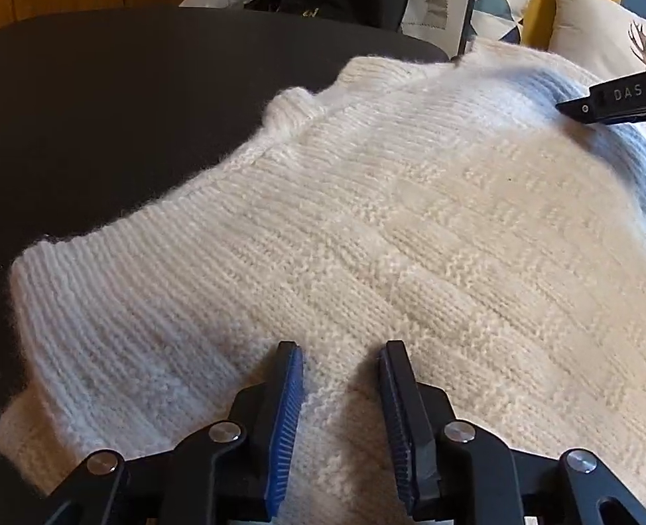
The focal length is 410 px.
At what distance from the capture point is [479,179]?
17.1cm

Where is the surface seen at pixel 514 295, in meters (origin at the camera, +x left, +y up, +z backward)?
(-0.067, -0.012, -0.131)

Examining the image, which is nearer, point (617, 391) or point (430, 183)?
point (617, 391)

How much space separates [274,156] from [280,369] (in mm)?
115

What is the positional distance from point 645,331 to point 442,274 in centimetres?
9.0

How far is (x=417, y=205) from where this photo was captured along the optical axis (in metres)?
0.159

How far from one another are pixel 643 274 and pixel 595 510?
0.138m

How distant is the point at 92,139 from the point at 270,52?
0.193 meters

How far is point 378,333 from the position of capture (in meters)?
0.125

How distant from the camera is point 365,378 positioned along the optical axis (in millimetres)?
116

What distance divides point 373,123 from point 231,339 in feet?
0.443

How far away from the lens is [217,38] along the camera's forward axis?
1.262 feet

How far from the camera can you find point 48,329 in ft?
0.404

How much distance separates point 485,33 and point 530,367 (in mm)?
761

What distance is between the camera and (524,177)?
0.576ft

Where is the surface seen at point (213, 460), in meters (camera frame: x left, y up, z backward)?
(0.021, -0.038, -0.069)

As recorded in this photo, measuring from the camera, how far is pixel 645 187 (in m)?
0.178

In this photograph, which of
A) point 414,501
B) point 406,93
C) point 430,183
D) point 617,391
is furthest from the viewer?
point 406,93

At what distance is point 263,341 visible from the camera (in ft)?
0.407

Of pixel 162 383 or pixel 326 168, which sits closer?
pixel 162 383

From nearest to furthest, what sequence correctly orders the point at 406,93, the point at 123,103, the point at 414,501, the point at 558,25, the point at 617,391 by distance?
the point at 414,501
the point at 617,391
the point at 406,93
the point at 123,103
the point at 558,25

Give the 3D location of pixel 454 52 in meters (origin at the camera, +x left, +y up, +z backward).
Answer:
(-0.257, 0.413, -0.695)

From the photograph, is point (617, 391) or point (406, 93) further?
point (406, 93)
